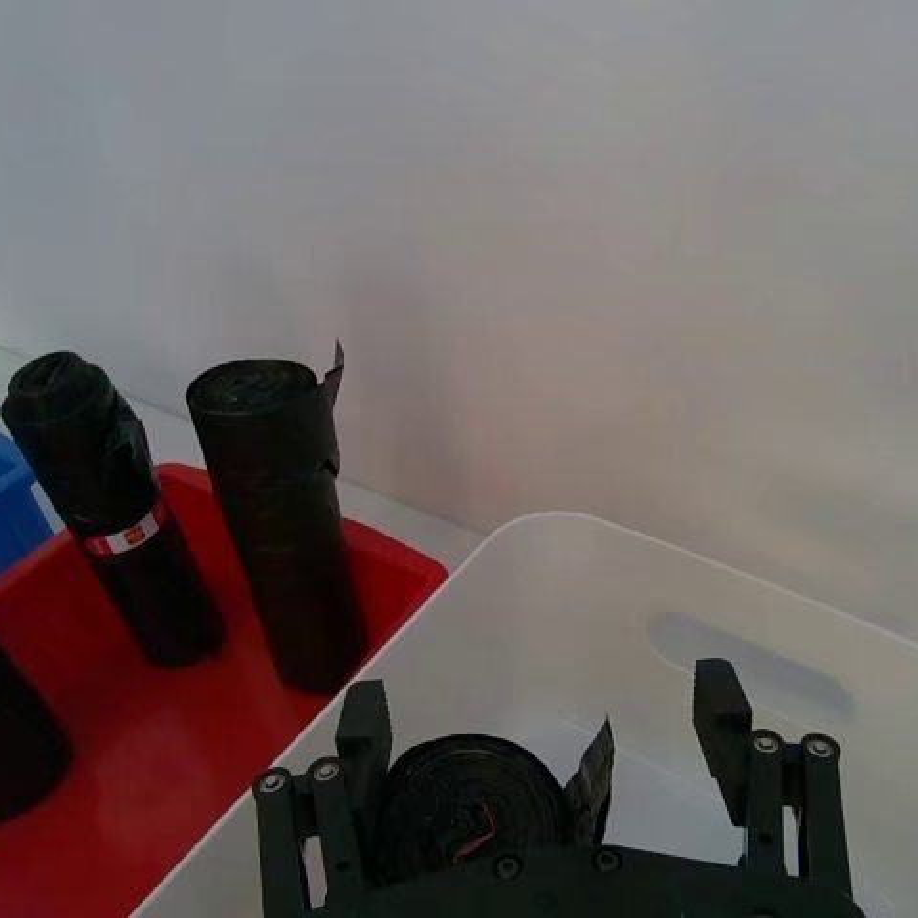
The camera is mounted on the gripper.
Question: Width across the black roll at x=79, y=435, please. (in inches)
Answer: 1.5in

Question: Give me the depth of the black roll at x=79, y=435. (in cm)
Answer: 28.0cm

